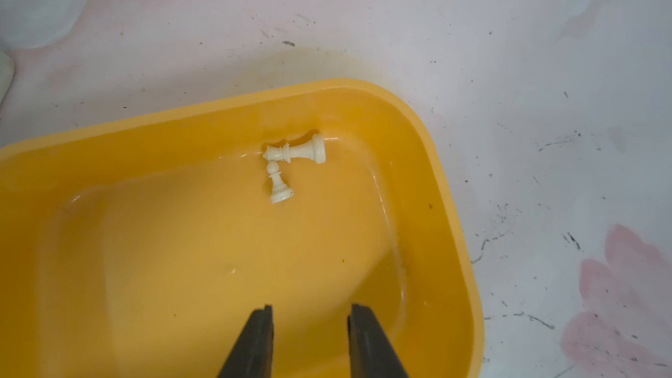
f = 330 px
Q: Give the two-axis move, ignoring depth, that centers the gripper on the box at 0,161.
a: 5.6 inches to the right, 0.5 inches up
b: 5.6 inches to the left, 0.5 inches up
A: b
Q: At what distance from the camera does the box at 0,161 appear?
a: 8.5 inches
b: 6.0 inches
A: b
